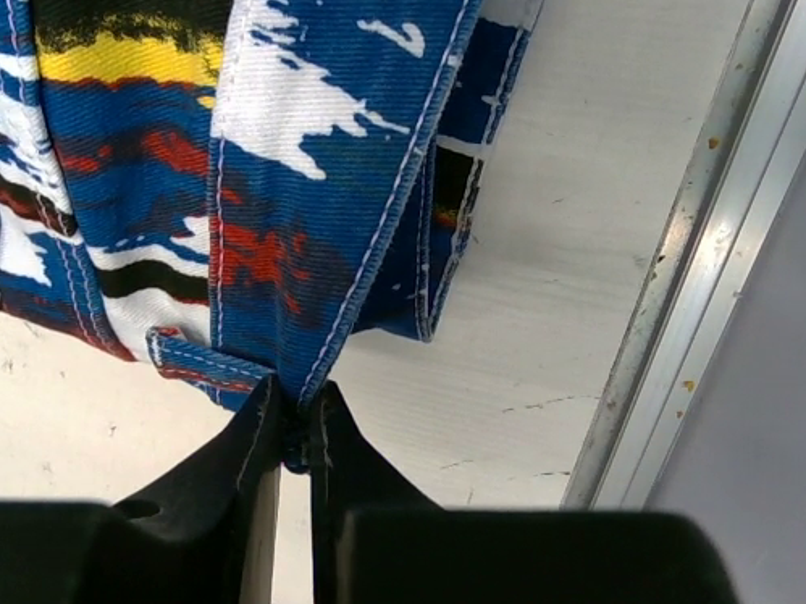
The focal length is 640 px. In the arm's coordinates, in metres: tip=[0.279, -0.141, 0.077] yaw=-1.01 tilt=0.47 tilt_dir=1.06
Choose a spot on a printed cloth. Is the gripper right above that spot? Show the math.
Printed cloth: at (184, 147)
Where the gripper would land: (300, 396)
Offset right in the image ≈ -0.028 m
Offset up in the image ≈ 0.054 m
Image right, in the arm's axes = (cos(yaw), sin(yaw)) = (cos(-1.01), sin(-1.01)) = (0.532, -0.847)
Image up, in the arm's axes = (-sin(yaw), cos(yaw)) = (0.847, 0.532)
Move = offset right * image right + offset up * image up = -0.028 * (0.532, -0.847) + 0.054 * (0.847, 0.532) = (0.031, 0.052) m
Goal = tip + move = (0.279, -0.141) + (0.031, 0.052) = (0.310, -0.089) m
Length of the move = sqrt(0.031^2 + 0.052^2) = 0.061 m
Lined up (within 0.02 m)? 0.061 >= 0.02, so no
